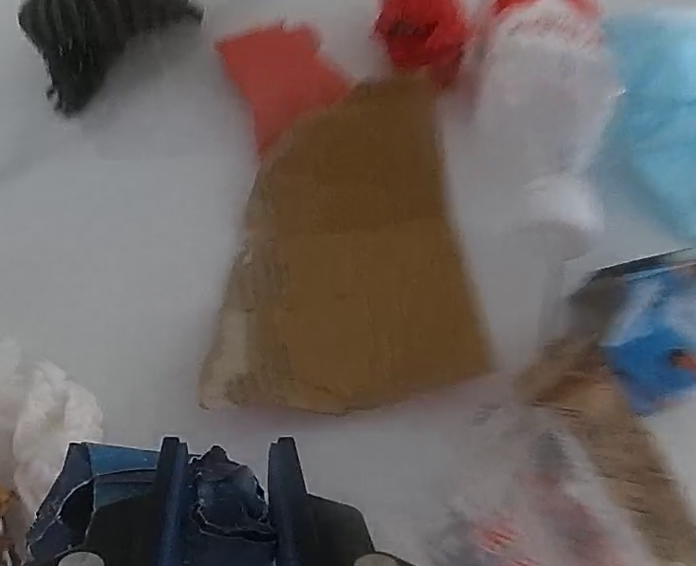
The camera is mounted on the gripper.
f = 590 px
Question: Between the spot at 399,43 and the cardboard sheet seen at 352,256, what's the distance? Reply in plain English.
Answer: Somewhere around 102 mm.

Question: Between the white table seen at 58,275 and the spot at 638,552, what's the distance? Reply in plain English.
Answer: Somewhere around 252 mm.

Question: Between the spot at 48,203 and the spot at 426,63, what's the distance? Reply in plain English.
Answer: Somewhere around 191 mm.

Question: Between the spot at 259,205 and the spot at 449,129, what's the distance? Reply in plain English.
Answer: Somewhere around 97 mm.

